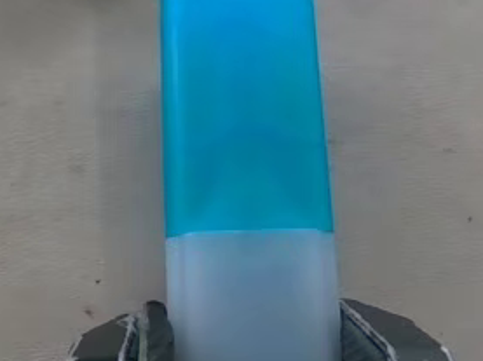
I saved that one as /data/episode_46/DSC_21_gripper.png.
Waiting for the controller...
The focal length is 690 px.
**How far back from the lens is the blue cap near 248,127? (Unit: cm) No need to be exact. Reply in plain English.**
About 10 cm.

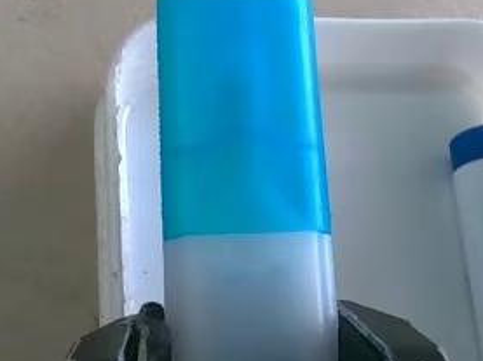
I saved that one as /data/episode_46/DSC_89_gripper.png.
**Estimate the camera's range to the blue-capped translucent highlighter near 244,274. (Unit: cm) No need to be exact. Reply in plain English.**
It's roughly 9 cm from the lens.

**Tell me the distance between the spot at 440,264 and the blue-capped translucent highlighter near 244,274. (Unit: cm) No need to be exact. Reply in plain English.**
Around 7 cm.

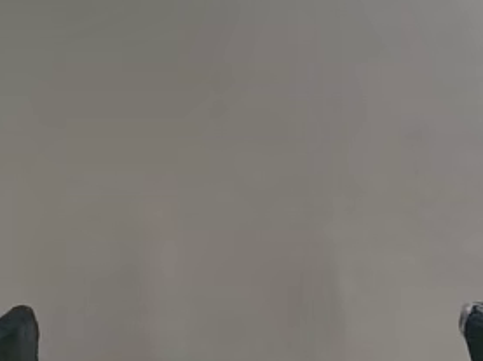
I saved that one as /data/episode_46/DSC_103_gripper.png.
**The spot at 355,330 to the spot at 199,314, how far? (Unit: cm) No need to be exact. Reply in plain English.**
I get 3 cm.

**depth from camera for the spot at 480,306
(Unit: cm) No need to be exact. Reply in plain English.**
It's about 10 cm away.

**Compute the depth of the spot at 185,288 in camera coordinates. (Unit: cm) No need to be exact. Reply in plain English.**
Roughly 13 cm from the viewpoint.

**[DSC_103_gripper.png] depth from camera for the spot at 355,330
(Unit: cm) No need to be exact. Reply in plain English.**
About 13 cm.

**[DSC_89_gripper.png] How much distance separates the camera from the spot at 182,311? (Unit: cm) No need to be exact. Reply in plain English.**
Around 9 cm.

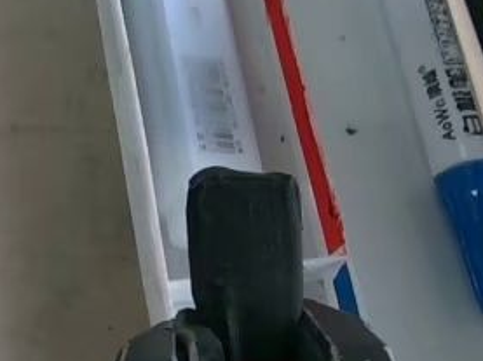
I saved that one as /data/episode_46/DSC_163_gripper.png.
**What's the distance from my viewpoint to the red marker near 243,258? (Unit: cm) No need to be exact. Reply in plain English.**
It's about 9 cm away.

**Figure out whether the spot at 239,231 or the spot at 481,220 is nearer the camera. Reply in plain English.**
It's the spot at 239,231.

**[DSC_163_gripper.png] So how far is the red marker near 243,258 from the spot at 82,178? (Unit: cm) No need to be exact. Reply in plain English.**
7 cm or so.

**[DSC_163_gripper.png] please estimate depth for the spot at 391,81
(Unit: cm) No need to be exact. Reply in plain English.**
The camera is 17 cm from the spot at 391,81.

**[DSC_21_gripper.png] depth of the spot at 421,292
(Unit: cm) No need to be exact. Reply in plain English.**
I'd say 11 cm.

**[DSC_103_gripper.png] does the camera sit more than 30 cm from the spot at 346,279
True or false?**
False

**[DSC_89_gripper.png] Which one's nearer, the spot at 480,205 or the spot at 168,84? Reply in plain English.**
The spot at 168,84 is nearer.

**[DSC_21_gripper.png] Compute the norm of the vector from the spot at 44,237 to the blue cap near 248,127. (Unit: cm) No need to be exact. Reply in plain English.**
The distance is about 4 cm.

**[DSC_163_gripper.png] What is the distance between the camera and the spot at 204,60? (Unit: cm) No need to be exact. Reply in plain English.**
Estimated at 15 cm.

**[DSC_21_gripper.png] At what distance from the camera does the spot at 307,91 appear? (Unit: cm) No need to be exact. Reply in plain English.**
Roughly 10 cm.

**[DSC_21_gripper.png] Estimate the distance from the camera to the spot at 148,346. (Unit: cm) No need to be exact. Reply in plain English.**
It's 8 cm away.

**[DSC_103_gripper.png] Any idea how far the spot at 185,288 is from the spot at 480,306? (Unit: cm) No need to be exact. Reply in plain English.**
Somewhere around 5 cm.

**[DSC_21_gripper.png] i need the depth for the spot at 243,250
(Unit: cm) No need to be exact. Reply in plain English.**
Approximately 9 cm.

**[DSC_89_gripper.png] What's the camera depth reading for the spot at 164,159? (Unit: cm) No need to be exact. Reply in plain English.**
The camera is 9 cm from the spot at 164,159.

